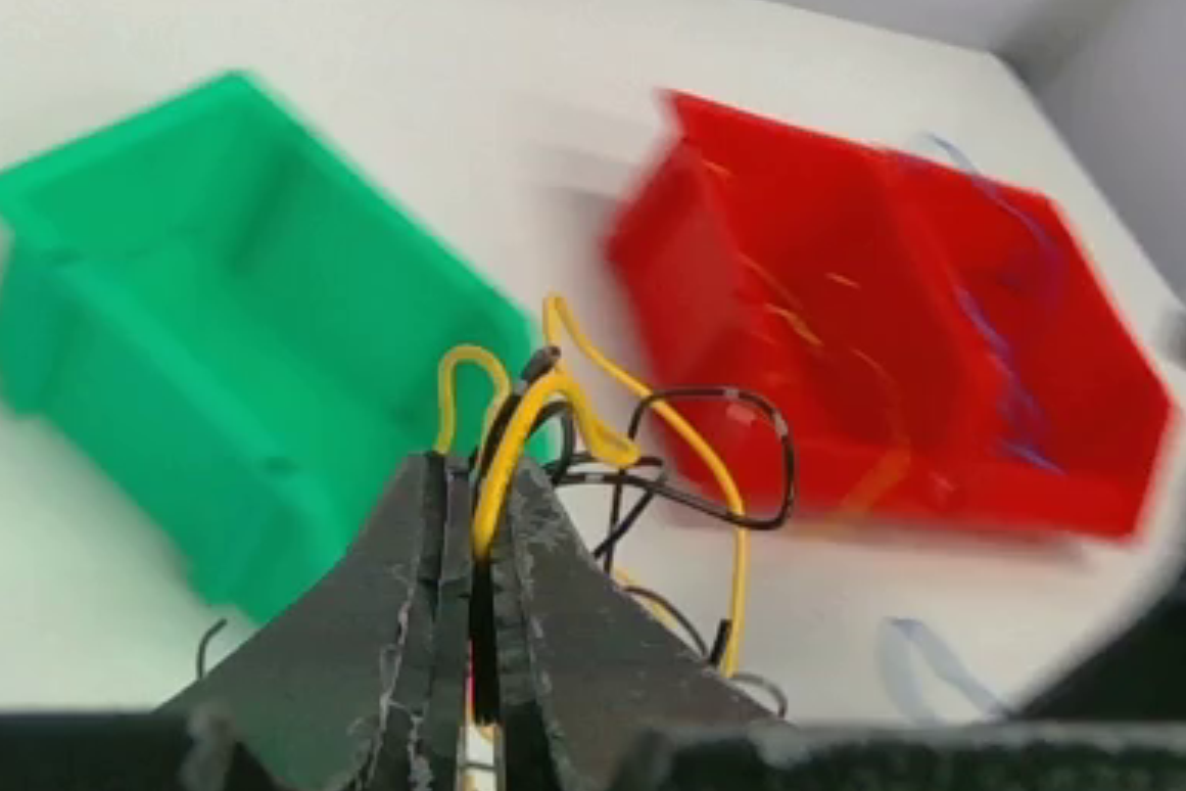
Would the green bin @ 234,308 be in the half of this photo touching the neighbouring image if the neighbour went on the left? Yes.
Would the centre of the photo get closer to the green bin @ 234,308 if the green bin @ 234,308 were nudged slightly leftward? No.
